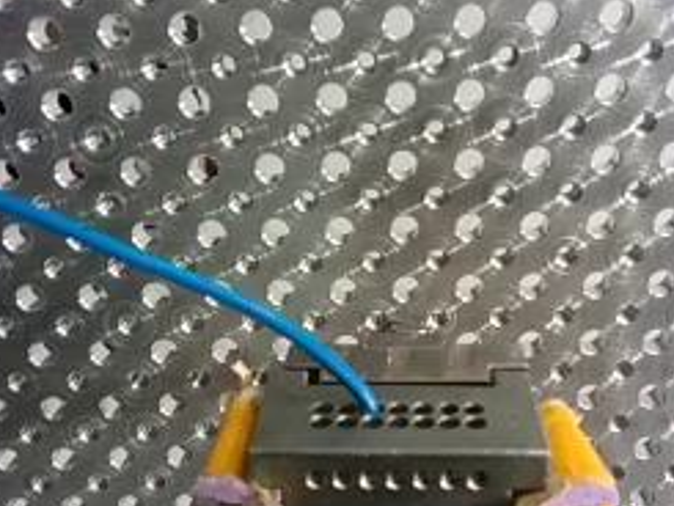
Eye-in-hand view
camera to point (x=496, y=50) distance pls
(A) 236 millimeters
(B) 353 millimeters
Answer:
(A) 236 millimeters
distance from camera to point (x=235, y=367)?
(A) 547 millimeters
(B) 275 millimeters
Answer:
(B) 275 millimeters
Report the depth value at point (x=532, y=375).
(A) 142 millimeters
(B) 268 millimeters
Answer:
(B) 268 millimeters
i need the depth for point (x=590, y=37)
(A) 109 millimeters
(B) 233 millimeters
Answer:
(B) 233 millimeters
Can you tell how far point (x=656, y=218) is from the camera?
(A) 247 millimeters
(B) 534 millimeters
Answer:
(A) 247 millimeters
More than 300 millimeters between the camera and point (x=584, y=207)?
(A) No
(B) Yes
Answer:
(A) No
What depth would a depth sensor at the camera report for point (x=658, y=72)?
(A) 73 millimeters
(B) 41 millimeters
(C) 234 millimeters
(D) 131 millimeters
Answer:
(C) 234 millimeters
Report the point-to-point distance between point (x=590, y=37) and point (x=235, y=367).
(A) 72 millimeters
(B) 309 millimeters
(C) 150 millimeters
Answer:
(C) 150 millimeters
